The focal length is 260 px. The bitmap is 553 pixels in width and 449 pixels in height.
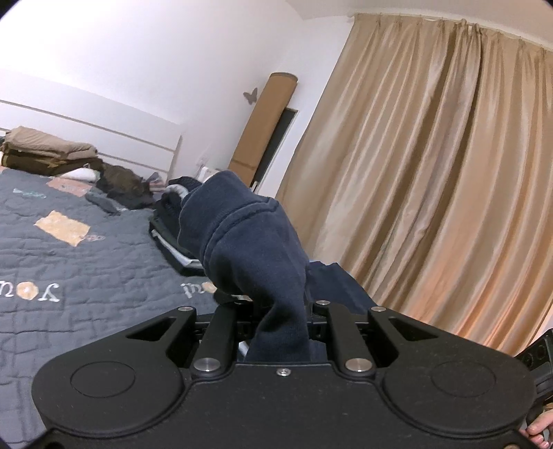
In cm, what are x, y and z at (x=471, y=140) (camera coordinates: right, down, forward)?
(95.3, -44.4, 100.0)

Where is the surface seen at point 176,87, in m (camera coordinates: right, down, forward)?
(-0.779, -1.020, 1.568)

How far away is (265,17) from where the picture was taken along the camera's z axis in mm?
1731

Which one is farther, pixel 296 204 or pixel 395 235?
pixel 296 204

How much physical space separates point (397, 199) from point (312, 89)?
1.137 m

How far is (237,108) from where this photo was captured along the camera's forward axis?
2018 millimetres

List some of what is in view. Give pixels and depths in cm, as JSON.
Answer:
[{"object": "grey quilted bedspread", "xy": [86, 262], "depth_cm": 55.1}, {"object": "tan curtain", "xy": [431, 172], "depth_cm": 113.6}, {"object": "navy sweatshirt", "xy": [249, 238], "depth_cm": 10.1}]

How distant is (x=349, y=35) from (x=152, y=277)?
2.168 metres

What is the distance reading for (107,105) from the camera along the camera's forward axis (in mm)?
1239

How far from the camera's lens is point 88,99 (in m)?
1.124

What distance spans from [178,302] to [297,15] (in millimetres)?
2669

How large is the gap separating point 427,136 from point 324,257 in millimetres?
917

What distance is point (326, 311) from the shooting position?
99 millimetres

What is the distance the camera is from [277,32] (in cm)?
188.3

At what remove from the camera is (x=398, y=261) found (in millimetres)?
1179

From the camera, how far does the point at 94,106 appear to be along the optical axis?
1.171 m

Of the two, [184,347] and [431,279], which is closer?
[184,347]

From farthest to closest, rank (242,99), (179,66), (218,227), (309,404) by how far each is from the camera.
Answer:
(242,99) → (179,66) → (218,227) → (309,404)
